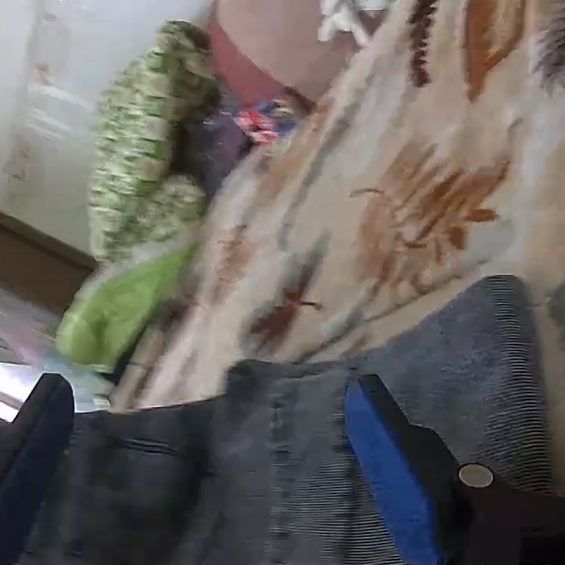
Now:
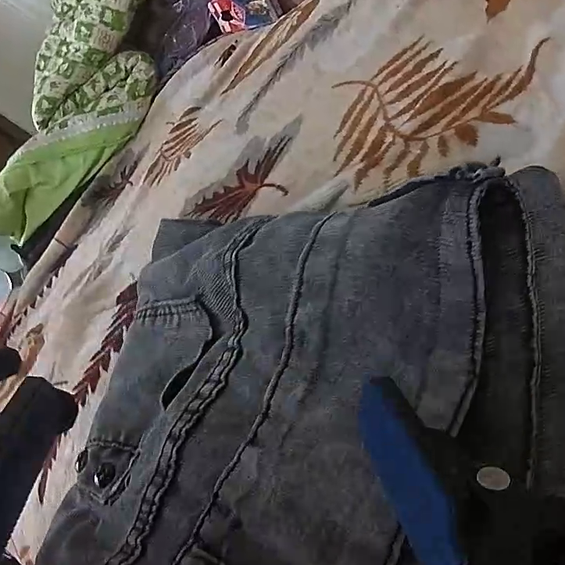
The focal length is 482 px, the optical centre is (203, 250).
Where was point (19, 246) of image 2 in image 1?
[103, 372]
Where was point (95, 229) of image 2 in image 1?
[171, 351]
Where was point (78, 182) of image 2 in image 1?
[148, 308]
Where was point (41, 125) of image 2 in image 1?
[105, 258]
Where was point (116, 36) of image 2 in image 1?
[159, 165]
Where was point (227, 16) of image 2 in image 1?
[255, 127]
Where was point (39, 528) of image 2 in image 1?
out of view
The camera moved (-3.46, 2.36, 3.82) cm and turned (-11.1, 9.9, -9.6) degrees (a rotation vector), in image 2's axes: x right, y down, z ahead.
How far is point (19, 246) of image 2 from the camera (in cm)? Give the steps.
In image 1: (103, 372)
Lens distortion: too large to triangulate
Depth ≈ 86.4 cm
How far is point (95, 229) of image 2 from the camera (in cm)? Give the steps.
In image 1: (171, 351)
Lens distortion: small
Without the rotation = (171, 351) rotated by (11.1, -9.9, 9.6) degrees = (78, 244)
Shift in x = 78 - 95 = -17 px
Pixels from centre = 78 - 203 = -125 px
Depth = (focal length × move right - pixels from centre × move ahead) / shift = (482 × (-3.46) - (-125) × 3.82) / (-17) = (-1667.72 - (-477.5)) / (-17) = -1190.22 / (-17) = 70.0 cm
